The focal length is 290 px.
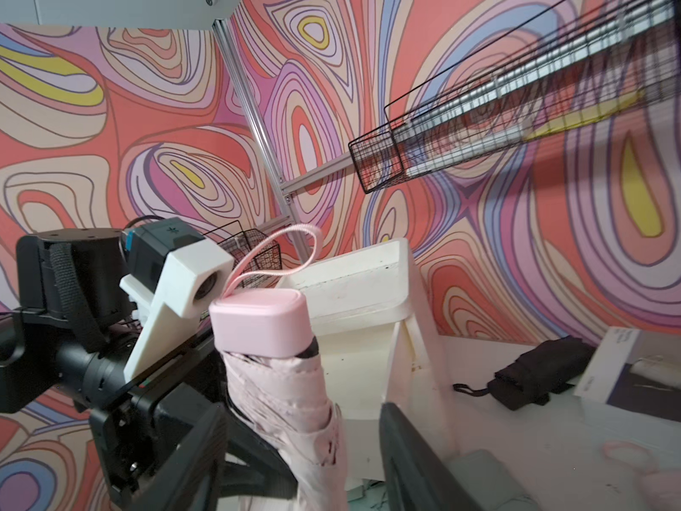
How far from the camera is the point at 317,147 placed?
2.646 ft

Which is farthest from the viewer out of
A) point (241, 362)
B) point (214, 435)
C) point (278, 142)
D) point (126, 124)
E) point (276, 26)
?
point (278, 142)

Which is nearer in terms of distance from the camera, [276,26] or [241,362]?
[241,362]

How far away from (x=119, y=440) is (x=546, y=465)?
49.6 centimetres

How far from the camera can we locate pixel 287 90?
2.622 ft

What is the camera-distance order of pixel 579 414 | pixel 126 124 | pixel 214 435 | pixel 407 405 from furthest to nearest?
pixel 126 124 > pixel 579 414 > pixel 407 405 > pixel 214 435

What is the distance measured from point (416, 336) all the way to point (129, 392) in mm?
331

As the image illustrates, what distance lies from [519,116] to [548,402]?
437mm

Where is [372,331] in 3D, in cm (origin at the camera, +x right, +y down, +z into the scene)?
(4.1, 9.9, 40.8)

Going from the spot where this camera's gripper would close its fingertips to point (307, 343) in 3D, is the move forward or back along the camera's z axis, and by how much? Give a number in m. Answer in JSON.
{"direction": "forward", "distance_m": 0.052}

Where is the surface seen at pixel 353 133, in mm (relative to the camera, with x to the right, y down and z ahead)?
(25, -284, 722)

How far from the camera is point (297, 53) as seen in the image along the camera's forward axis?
736mm

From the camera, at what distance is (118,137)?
24.56 inches

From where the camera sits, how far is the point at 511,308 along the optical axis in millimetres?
657

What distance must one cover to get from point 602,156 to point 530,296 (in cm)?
25.6

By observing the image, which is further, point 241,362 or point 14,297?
point 14,297

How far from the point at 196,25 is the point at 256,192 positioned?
19.38 inches

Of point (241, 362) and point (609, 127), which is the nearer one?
point (241, 362)

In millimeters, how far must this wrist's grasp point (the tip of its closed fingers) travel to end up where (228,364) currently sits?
80

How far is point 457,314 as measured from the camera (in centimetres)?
73.6

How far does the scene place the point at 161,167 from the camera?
685 mm

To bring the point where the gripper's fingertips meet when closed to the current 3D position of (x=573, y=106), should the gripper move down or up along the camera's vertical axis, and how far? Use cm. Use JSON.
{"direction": "up", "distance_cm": 26.4}

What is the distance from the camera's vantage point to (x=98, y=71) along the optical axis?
60.5cm

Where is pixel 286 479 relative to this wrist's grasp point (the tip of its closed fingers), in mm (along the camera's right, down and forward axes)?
(-18, 60, 55)

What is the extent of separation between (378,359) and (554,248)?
1.313 ft

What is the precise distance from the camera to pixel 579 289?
575 mm

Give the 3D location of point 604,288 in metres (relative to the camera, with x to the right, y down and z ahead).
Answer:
(0.445, 0.052, 0.553)
